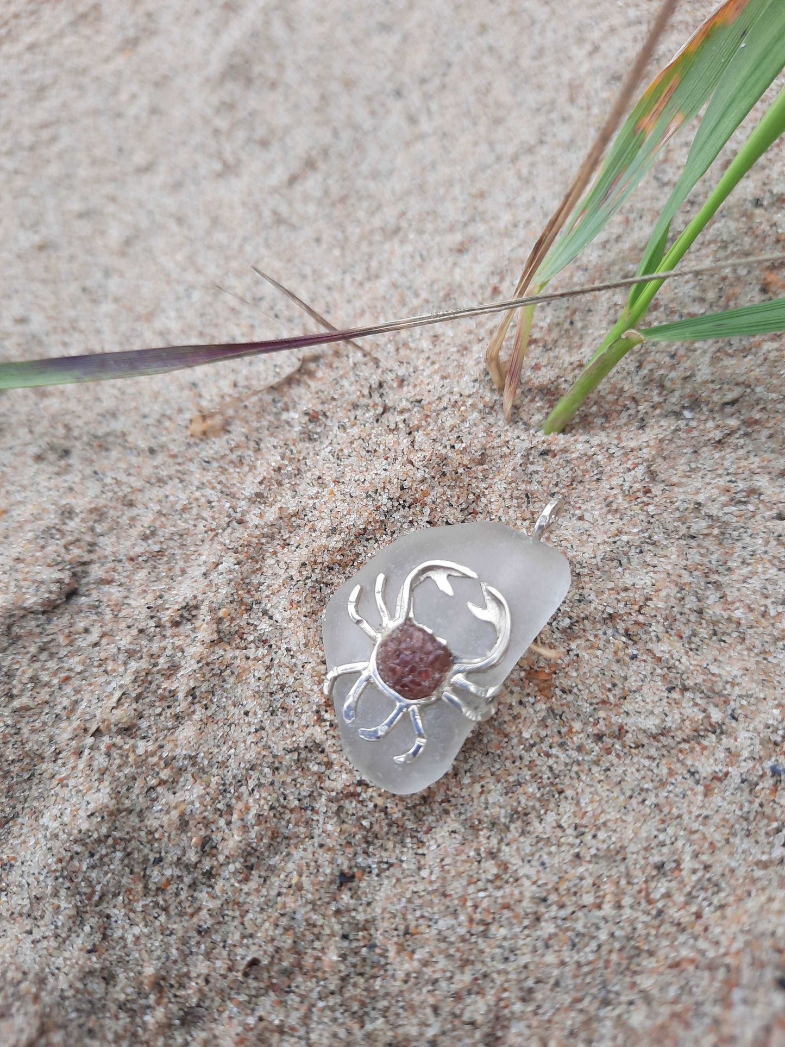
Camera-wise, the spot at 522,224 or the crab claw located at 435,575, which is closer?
the crab claw located at 435,575
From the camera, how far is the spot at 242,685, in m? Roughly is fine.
approx. 0.11 m
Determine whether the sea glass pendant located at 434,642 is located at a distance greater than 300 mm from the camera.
nope
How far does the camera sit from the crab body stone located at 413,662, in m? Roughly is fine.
approx. 0.10 m
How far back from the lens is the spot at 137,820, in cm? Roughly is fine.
approx. 10 cm
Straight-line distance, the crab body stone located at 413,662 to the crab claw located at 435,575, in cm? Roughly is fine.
approx. 1 cm
